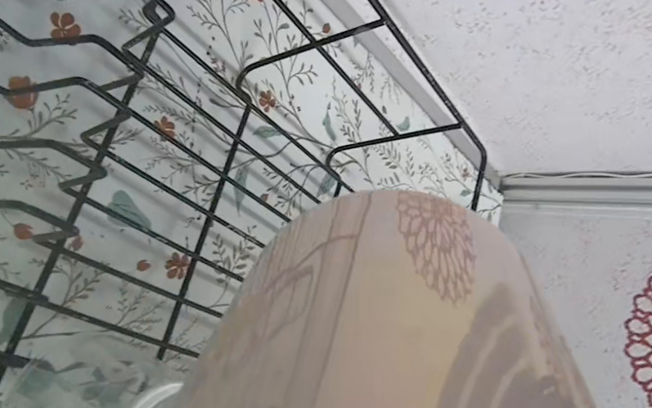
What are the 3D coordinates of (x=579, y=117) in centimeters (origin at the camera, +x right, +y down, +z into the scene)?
(29.9, -9.5, 61.8)

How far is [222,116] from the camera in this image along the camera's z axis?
0.389 m

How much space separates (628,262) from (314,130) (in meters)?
0.501

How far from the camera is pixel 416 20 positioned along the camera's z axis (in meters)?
0.537

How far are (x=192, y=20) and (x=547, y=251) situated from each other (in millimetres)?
607

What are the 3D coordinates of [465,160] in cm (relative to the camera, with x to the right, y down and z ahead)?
(17.6, -5.1, 67.5)

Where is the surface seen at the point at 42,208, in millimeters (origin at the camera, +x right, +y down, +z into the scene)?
(-145, 2, 302)

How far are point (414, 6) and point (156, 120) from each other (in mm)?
284

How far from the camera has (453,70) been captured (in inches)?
23.65

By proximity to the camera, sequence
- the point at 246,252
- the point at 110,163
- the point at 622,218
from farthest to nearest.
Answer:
the point at 622,218 → the point at 246,252 → the point at 110,163

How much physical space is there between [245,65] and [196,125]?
60mm

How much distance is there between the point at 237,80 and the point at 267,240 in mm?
111

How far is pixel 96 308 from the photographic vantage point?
0.325m

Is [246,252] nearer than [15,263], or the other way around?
[15,263]

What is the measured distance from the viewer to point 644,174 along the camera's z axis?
69.6cm

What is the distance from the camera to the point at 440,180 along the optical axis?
2.054 feet

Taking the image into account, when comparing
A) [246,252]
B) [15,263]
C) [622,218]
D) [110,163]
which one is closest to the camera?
[15,263]

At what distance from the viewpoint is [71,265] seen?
1.033 feet

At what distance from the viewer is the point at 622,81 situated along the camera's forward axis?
533 millimetres

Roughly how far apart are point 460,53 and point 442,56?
0.92 inches

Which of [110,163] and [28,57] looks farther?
[110,163]

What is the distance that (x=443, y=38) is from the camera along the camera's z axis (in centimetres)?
55.1
